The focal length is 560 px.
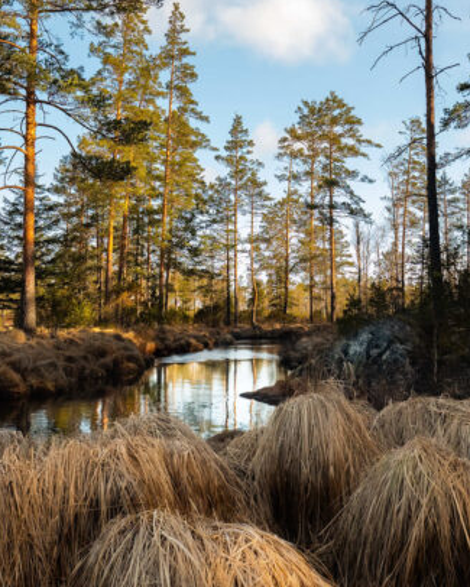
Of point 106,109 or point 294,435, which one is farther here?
point 106,109

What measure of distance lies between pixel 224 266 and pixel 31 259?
27.9 meters

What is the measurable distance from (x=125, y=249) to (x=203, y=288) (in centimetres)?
1506

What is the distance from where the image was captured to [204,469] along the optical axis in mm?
2584

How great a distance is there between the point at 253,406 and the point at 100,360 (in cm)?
537

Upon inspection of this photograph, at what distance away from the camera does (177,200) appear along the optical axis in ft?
107

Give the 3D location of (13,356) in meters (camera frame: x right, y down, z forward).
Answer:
(-4.78, 1.33, 11.97)

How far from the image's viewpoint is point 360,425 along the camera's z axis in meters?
3.14

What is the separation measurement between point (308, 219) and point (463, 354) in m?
31.8

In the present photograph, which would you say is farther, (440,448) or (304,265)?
(304,265)

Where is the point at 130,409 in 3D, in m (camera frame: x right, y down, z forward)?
(-1.87, 2.06, 10.02)

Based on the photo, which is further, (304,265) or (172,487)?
(304,265)

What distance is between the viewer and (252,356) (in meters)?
20.9

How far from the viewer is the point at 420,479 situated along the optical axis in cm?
222

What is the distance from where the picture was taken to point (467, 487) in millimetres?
2208

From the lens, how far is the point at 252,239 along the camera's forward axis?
4112 cm

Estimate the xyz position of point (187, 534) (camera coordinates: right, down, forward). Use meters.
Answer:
(-0.15, 0.72, 1.71)

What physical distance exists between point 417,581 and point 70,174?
28536 mm

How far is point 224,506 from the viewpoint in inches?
101

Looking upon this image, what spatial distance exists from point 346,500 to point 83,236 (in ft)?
89.0

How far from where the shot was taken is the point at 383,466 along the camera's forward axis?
2.35 meters

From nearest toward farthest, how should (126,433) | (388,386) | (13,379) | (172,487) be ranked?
1. (172,487)
2. (126,433)
3. (388,386)
4. (13,379)

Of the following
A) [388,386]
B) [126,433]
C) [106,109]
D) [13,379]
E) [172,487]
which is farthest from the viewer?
[106,109]
